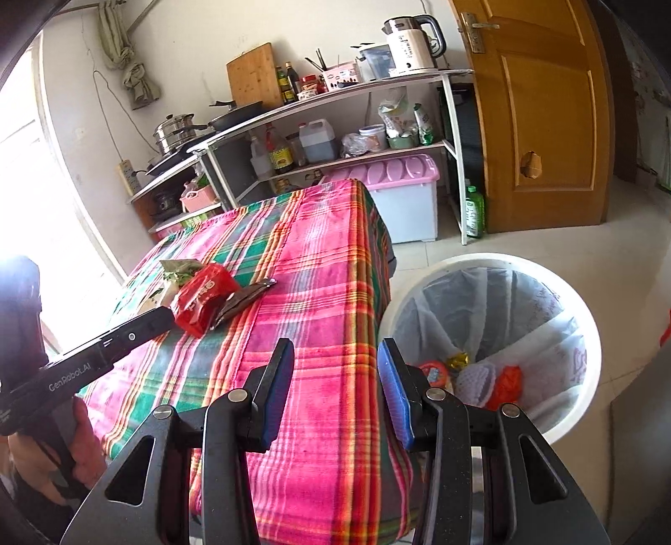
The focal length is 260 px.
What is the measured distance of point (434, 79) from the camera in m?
0.638

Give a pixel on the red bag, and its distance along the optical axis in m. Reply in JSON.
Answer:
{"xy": [201, 298], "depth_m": 0.277}

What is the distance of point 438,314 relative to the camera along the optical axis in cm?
31.8

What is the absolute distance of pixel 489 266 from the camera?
11.21 inches

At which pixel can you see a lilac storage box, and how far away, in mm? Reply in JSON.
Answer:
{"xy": [403, 197], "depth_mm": 968}

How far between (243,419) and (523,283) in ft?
1.093

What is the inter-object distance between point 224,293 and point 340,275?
0.141 m

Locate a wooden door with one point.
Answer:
(545, 118)

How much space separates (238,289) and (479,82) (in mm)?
1028

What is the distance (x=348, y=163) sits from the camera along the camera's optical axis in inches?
48.09

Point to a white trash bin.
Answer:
[587, 348]

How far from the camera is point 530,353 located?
0.257 m

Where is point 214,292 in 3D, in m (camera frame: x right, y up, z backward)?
(-0.141, -0.012, -0.282)

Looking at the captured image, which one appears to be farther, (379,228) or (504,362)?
(379,228)

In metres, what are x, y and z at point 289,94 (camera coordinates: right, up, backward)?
(-0.223, 0.958, -1.046)

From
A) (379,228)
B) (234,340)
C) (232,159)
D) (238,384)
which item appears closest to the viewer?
(238,384)

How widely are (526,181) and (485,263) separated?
3.021 feet

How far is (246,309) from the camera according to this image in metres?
0.276

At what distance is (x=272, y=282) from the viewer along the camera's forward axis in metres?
0.291

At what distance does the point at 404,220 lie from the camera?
105.0 centimetres

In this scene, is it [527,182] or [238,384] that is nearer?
[238,384]
